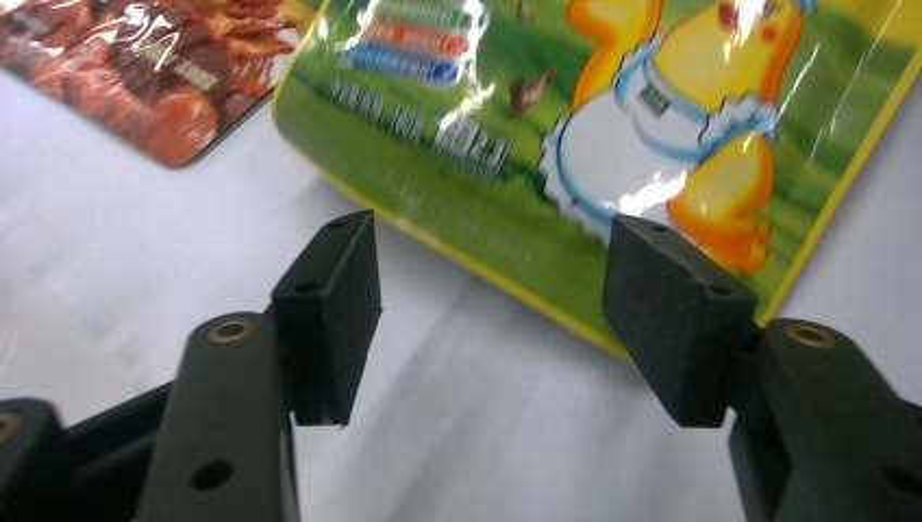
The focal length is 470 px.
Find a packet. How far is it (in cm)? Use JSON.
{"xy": [509, 120], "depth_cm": 13.3}
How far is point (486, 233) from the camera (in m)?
0.132
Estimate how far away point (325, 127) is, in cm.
14.2
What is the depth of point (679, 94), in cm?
13.0
